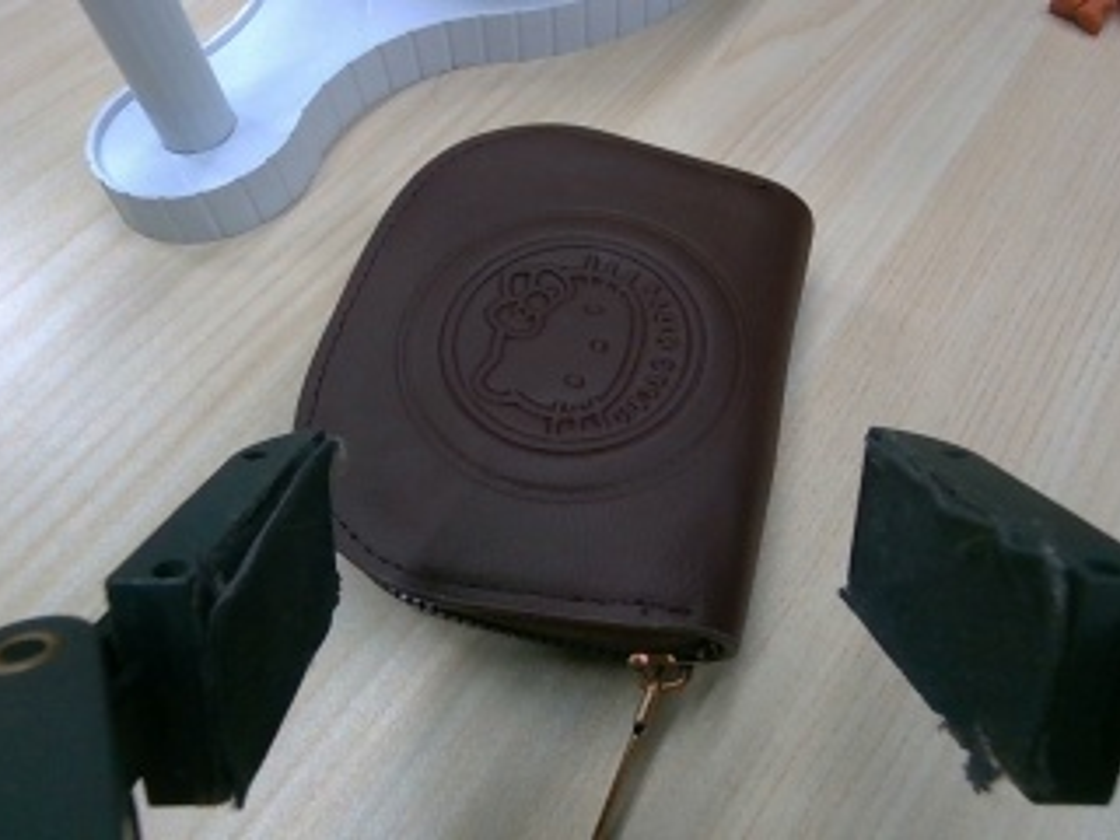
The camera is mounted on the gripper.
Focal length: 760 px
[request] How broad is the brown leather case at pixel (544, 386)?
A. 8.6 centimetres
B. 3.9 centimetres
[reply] A. 8.6 centimetres
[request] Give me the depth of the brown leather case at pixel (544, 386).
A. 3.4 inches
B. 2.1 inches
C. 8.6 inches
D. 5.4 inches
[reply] D. 5.4 inches
